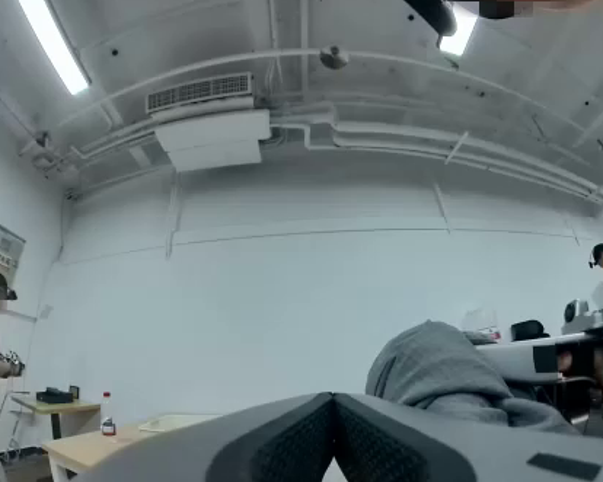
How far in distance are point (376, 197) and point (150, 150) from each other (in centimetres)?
259.9

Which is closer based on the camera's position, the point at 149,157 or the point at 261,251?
the point at 261,251

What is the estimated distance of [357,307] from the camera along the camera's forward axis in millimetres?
1619

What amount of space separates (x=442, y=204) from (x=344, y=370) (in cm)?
195.2

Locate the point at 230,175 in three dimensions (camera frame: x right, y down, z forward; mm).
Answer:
(-780, -734, 2452)

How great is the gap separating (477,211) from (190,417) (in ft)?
10.933

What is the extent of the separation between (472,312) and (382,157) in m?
1.951

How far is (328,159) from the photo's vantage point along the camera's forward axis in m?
2.500

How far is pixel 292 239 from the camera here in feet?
6.438

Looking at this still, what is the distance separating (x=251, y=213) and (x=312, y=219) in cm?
59.5

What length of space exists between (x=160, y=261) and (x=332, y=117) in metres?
1.990

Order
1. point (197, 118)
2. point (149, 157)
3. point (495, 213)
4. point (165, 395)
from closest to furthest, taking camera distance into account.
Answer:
point (165, 395) < point (197, 118) < point (495, 213) < point (149, 157)

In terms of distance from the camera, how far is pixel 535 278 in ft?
5.313

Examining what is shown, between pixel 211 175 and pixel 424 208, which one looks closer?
pixel 424 208

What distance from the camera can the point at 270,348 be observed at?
59.25 inches

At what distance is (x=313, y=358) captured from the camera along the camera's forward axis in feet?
4.743

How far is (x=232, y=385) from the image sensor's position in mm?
1381

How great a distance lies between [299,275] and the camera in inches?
70.30

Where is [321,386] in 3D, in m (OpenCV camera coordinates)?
(0.118, 1.030, 1.339)

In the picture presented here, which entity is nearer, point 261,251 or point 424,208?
point 261,251

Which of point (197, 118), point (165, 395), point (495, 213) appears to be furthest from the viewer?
point (495, 213)

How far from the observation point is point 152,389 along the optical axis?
1377 mm

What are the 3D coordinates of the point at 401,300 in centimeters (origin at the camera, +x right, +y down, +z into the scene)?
(81.2, 47.2, 162.4)
